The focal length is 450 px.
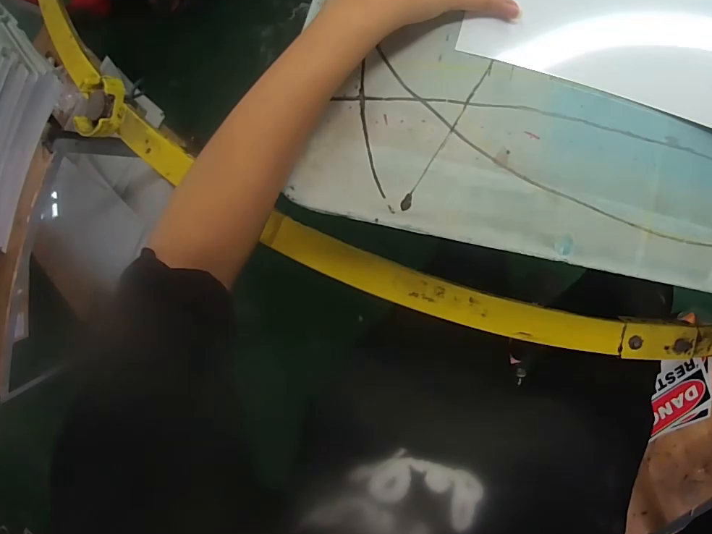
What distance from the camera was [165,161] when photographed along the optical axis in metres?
0.512

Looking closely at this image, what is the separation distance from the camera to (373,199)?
0.316 metres

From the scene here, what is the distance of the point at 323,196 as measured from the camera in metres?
0.323

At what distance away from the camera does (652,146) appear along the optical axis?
26.9cm

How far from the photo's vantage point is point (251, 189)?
271 mm

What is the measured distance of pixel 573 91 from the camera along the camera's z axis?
0.276 m

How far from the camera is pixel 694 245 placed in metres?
0.274

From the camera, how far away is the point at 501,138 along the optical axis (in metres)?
0.292
